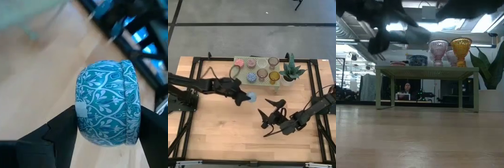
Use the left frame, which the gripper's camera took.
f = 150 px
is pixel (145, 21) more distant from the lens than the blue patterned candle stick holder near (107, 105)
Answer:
yes
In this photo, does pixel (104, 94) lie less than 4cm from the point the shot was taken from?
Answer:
no
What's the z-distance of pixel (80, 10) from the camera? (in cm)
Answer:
50.1cm
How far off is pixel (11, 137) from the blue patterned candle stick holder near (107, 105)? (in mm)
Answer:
203mm
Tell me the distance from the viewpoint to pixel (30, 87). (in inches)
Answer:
11.1in
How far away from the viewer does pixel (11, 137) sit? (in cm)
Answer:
23.2cm
